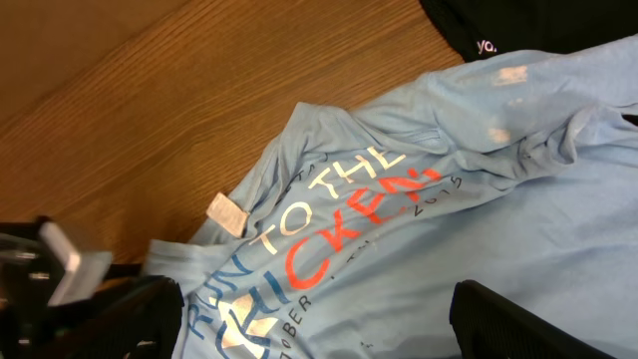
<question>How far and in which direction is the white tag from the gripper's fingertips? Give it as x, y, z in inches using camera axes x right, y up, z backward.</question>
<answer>(-3.7, 0.0, -9.5)</answer>
